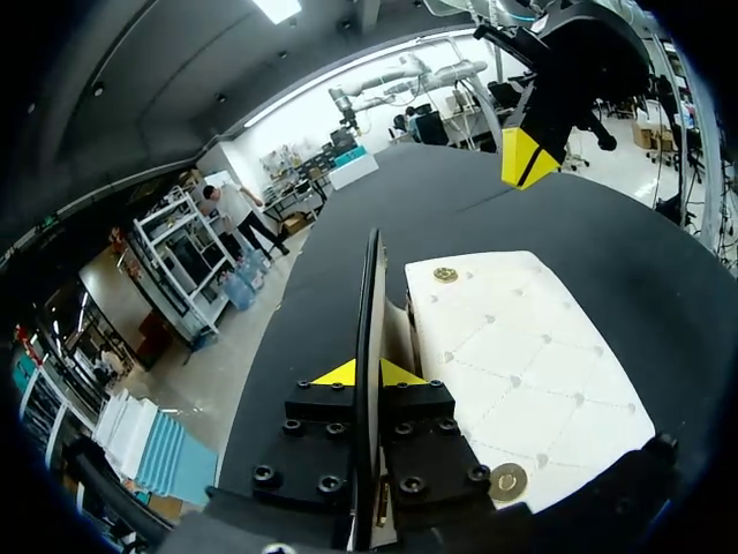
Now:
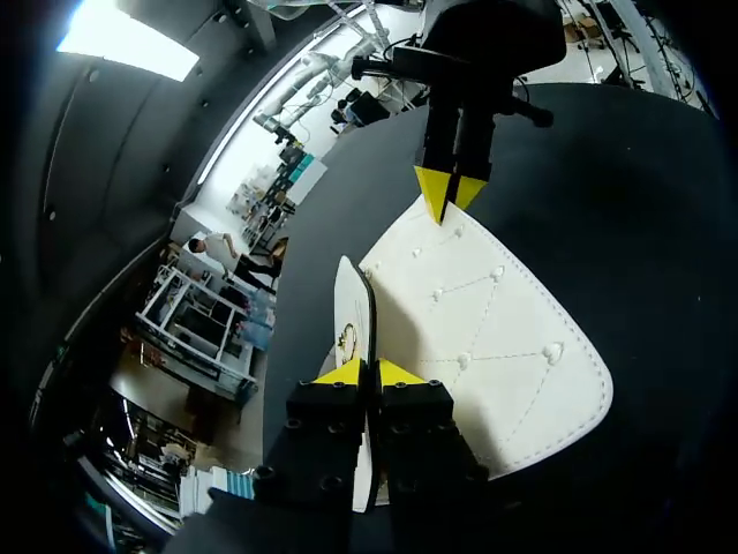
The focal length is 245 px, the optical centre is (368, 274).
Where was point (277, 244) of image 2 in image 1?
[292, 214]
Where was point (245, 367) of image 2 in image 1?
[213, 316]
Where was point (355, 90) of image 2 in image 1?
[427, 105]
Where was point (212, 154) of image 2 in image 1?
[271, 104]
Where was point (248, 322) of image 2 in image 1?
[234, 275]
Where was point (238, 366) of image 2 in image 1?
[207, 312]
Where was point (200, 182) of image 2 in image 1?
[246, 126]
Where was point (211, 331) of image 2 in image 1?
[196, 268]
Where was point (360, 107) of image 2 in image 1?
[424, 124]
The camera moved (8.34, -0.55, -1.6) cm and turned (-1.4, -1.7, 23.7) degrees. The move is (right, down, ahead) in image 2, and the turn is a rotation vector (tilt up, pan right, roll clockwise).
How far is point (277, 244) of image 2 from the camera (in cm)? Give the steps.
Same point in image 1: (292, 214)
Lens distortion: small
Without the rotation = (292, 214) rotated by (1.4, 1.7, -23.7) degrees = (281, 242)
Parallax in x = 281 - 277 = 4 px, too small to triangulate
Depth ≈ 552.5 cm
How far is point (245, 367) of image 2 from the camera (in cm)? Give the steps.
Same point in image 1: (213, 316)
Lens distortion: too large to triangulate
Depth ≈ 307.0 cm
